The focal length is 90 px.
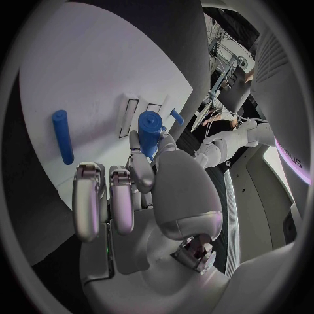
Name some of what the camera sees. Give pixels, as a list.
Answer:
- short plastic cylinder (150, 127)

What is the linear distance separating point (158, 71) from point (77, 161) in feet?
0.545

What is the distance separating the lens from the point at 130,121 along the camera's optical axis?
13.1 centimetres

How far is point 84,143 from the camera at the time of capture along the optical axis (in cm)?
9.5

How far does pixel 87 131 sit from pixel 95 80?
0.052 metres

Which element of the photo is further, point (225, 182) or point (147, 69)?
point (225, 182)

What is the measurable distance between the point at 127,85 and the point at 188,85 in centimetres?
22.1

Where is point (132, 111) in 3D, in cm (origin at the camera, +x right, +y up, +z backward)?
(-3.2, 5.3, -11.9)

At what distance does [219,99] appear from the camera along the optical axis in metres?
1.014

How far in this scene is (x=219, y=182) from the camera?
6.562ft

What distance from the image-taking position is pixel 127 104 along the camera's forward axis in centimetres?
10.3

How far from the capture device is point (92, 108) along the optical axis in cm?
7.9

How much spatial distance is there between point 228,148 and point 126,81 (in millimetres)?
420

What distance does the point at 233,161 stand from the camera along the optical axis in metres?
2.264

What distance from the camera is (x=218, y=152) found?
302mm

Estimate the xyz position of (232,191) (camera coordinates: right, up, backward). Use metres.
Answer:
(2.143, -0.771, -1.813)

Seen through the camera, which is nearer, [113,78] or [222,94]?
[113,78]

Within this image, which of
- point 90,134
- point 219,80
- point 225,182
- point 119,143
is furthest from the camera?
point 225,182
